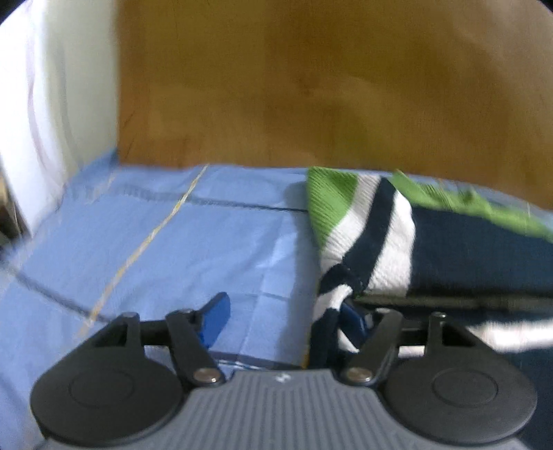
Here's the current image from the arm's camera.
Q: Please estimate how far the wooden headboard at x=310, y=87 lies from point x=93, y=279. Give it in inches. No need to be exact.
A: 12in
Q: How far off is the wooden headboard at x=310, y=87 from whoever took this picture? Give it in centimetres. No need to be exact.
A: 28cm
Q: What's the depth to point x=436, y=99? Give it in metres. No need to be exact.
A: 0.25m
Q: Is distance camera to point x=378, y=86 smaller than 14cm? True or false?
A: false
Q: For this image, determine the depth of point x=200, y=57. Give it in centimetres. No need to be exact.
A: 26cm
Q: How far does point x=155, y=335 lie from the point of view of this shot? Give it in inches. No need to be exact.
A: 3in
